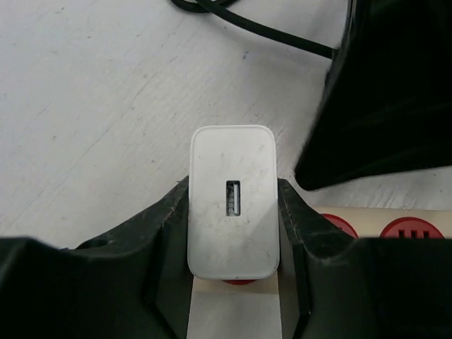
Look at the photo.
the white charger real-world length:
0.053 meters
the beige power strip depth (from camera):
0.172 meters
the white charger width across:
0.031 meters
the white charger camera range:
0.113 meters
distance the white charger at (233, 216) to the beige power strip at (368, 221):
0.091 meters
